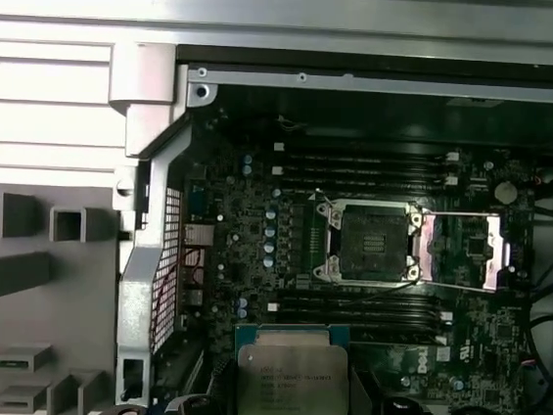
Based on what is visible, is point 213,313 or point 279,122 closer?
point 279,122

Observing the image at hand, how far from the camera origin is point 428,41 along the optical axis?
0.376m

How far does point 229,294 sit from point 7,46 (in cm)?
31.0

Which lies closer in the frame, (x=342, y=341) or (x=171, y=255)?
(x=342, y=341)

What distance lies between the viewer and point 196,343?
1.028ft

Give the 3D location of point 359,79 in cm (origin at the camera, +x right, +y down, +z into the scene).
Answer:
(4.1, -6.3, 19.6)

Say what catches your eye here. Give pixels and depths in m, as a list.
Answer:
- black socket (373, 241): 0.342 m

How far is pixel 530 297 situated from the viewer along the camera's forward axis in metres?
0.333

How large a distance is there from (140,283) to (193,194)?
15.3cm

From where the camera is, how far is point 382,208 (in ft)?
1.125

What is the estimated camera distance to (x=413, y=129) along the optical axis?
11.82 inches

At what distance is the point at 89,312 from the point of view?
1.144ft

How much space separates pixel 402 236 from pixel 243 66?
0.709 ft

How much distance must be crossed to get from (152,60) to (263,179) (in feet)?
0.542

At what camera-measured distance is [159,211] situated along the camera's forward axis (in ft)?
0.674

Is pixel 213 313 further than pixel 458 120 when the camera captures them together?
Yes

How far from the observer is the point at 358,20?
14.73 inches

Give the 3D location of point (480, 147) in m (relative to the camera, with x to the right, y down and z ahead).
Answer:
(0.181, -0.053, 0.349)
